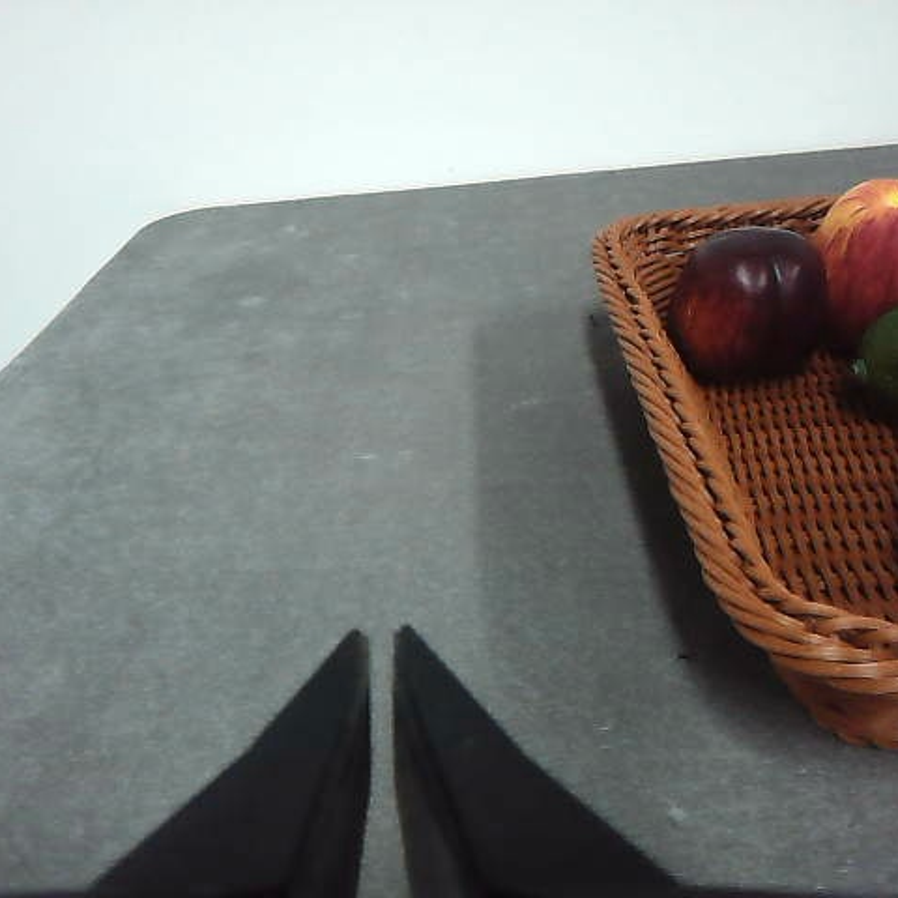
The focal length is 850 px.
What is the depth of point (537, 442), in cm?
37.6
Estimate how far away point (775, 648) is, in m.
0.194
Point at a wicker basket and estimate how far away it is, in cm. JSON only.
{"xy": [794, 487], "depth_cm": 31.2}
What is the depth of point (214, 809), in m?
0.078
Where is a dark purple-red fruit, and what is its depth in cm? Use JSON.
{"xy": [749, 300], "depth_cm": 34.2}
